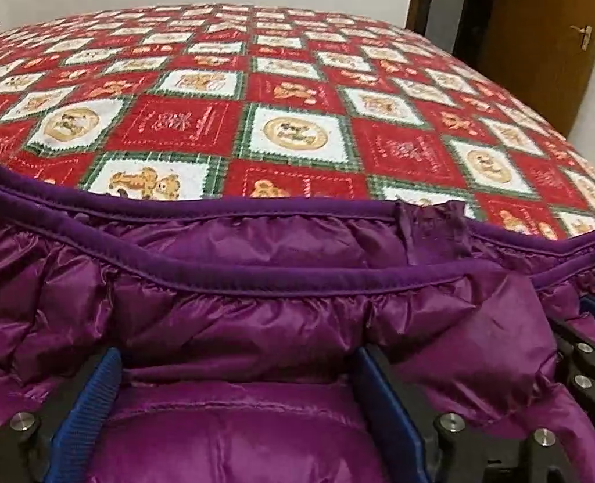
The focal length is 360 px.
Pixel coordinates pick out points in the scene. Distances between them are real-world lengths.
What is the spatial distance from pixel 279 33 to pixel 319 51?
0.140 metres

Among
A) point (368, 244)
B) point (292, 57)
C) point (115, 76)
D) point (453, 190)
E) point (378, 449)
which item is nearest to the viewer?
point (378, 449)

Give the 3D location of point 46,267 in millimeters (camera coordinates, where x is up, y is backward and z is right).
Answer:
(-8, -102, -85)

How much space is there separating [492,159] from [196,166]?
0.287 metres

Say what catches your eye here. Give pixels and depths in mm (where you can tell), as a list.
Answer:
- purple puffer jacket (266,294): 114 mm
- brown door (551,4)

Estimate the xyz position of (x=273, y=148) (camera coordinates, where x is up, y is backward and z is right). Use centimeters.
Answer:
(6.8, -25.9, -1.6)

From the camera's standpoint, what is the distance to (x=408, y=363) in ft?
0.400

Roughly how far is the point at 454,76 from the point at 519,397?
0.629m

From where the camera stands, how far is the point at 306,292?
117mm

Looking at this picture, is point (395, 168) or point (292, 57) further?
point (292, 57)

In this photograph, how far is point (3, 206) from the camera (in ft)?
0.320

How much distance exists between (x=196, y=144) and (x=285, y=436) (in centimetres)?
21.7

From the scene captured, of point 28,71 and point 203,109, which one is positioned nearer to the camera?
point 203,109

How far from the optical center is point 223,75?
1.227ft

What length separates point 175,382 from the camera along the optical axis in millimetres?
107

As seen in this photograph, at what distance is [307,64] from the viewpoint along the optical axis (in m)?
0.450

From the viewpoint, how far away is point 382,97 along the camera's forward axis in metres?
0.391

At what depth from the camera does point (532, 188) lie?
30.1 centimetres
